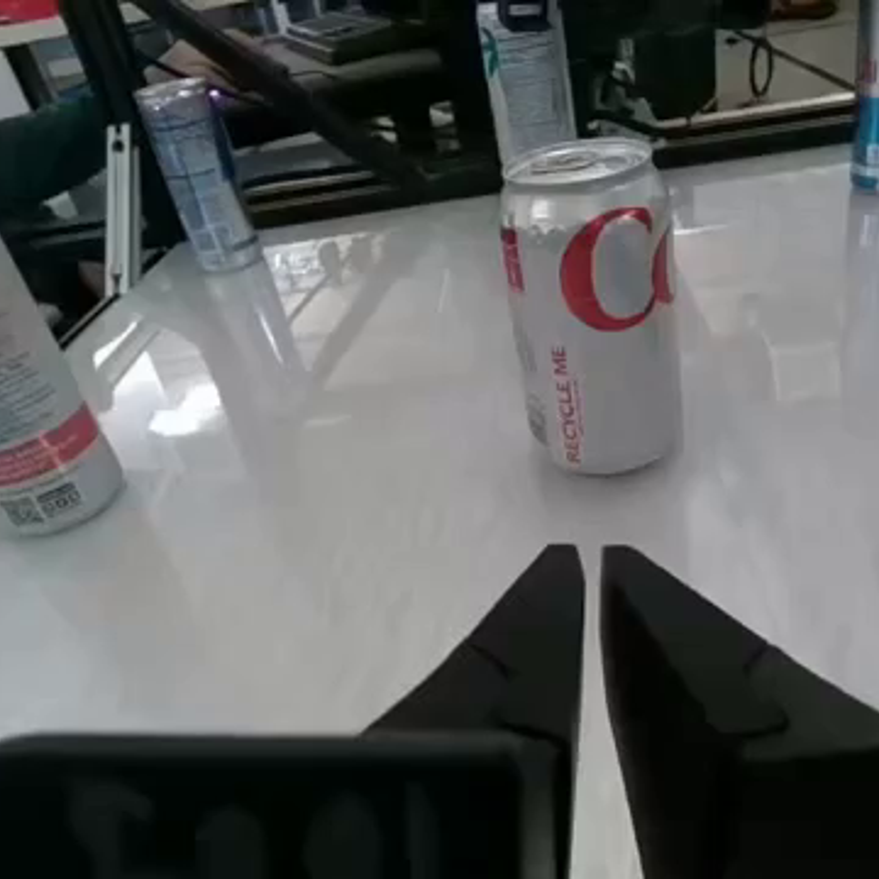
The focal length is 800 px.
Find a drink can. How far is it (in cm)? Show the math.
Position in the image: (179, 111)
Endpoints: (170, 184), (232, 164)
Size in pixels = sqrt((232 - 170)**2 + (184 - 164)**2) = 65 px
Actual size ~ 4.9 cm
Depth = focal length * actual size / size in pixels = 800 * 4.9 / 65 = 60.3 cm
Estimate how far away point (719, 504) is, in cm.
31.0
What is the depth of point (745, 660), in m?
0.072
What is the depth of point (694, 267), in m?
0.498
